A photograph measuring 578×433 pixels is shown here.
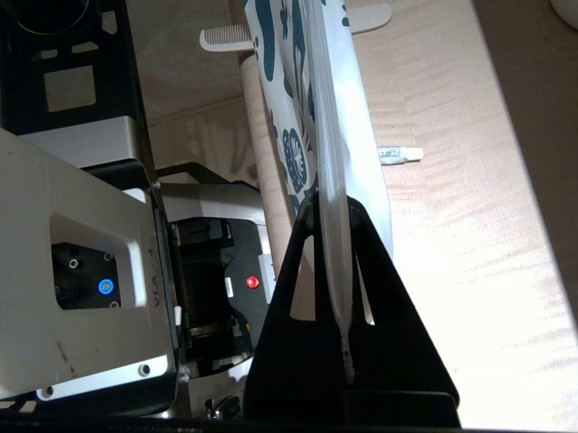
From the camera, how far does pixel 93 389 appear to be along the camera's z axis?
1.268ft

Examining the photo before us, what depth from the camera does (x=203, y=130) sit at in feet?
3.906

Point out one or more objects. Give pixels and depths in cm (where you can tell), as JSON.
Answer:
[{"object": "comb", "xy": [223, 38], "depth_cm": 33.9}, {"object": "top strip", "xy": [326, 108]}]

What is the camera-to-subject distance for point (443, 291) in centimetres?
28.7

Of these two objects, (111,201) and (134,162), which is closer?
(111,201)

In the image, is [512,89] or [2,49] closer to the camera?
[512,89]

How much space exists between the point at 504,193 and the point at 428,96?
0.326ft

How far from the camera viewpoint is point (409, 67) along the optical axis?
32.4 centimetres

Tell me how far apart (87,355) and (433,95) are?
319 mm

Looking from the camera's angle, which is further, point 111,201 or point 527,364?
point 111,201

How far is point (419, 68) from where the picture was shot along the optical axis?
1.060 ft

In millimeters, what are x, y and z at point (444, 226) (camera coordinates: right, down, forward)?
(121, 8, 297)

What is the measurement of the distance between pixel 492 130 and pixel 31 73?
50.5 cm

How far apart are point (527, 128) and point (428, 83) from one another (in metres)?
0.086

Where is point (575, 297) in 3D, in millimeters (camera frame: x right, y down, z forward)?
(212, 60, 278)

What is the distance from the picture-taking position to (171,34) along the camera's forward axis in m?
1.282

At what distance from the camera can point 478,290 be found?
11.24 inches

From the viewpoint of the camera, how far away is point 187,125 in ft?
3.941
